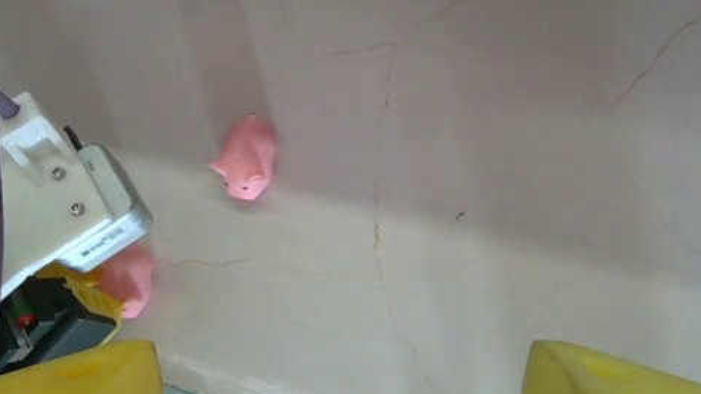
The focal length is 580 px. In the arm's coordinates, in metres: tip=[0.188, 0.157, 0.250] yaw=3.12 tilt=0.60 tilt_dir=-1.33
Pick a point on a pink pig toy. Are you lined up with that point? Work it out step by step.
Pink pig toy: pixel (244, 164)
Going straight down, the gripper lands at: (415, 267)
Error right in the image: about -0.093 m
Error up in the image: about 0.057 m
Image right, in the arm's axes = (cos(yaw), sin(yaw)) = (cos(3.12), sin(3.12)) = (-1.000, 0.022)
Image up, in the arm's axes = (-sin(yaw), cos(yaw)) = (-0.022, -1.000)
Move = error right * image right + error up * image up = -0.093 * (-1.000, 0.022) + 0.057 * (-0.022, -1.000) = (0.092, -0.059) m
New position = tip + move = (0.188, 0.157) + (0.092, -0.059) = (0.280, 0.098) m
Length of the move = sqrt(0.092^2 + (-0.059)^2) = 0.109 m
Lined up (within 0.02 m)? 0.109 >= 0.02, so no
